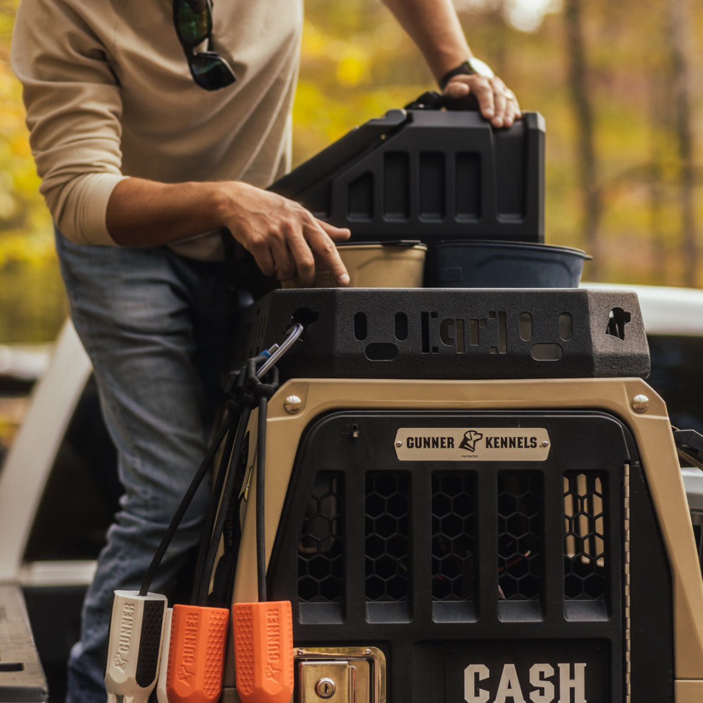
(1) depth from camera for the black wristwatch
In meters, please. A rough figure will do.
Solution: 1.8
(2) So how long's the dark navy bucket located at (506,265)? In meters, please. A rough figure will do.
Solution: 0.2
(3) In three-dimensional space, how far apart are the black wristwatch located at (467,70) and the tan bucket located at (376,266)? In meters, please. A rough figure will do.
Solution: 0.4
